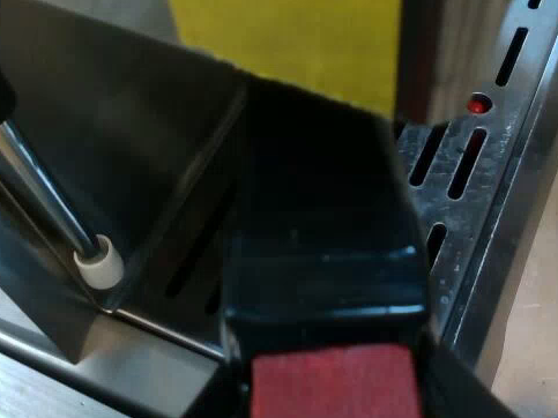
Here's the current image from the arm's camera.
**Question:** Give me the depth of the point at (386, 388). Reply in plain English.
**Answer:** Looks like 8.2 centimeters.

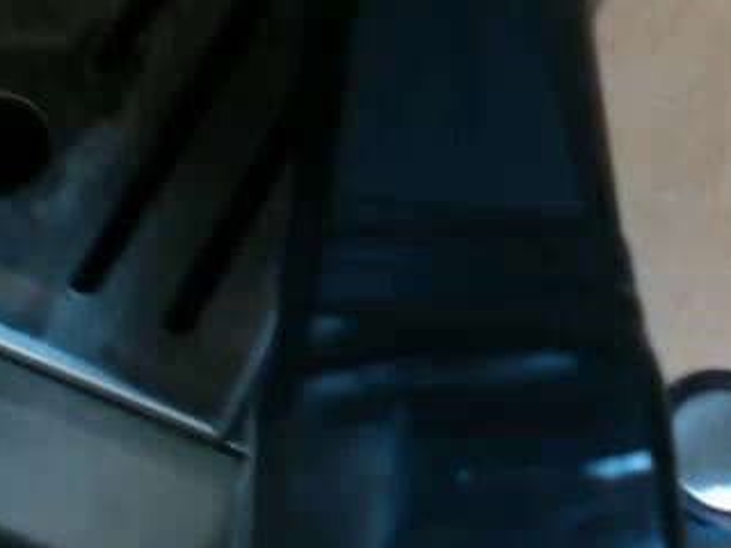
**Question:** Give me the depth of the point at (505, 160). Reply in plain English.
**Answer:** Looks like 9.7 centimeters.

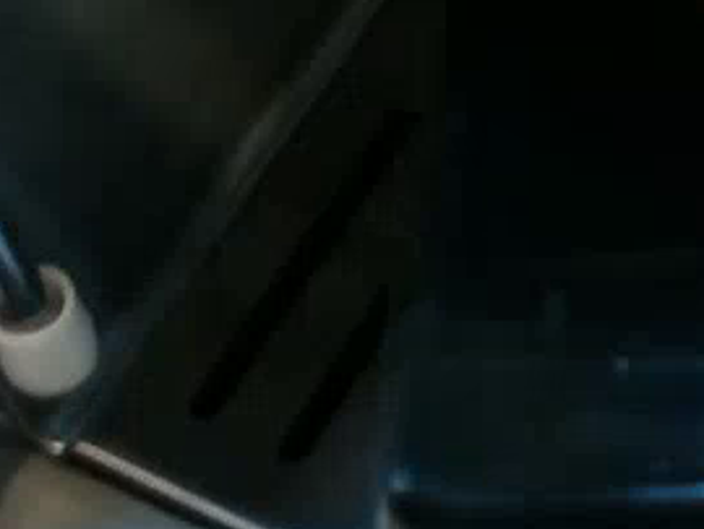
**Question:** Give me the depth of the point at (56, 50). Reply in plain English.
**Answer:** Looks like 21.7 centimeters.

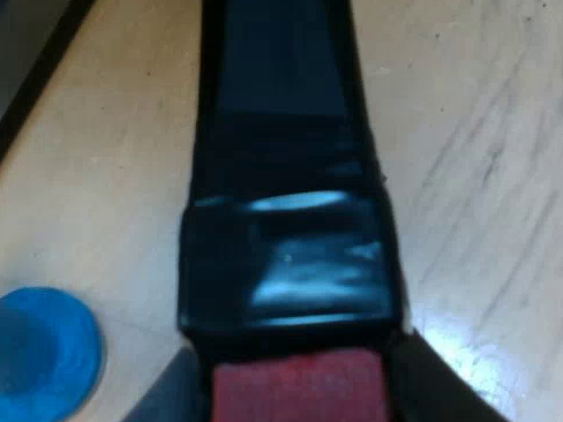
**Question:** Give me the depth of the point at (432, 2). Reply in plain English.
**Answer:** Looks like 29.6 centimeters.

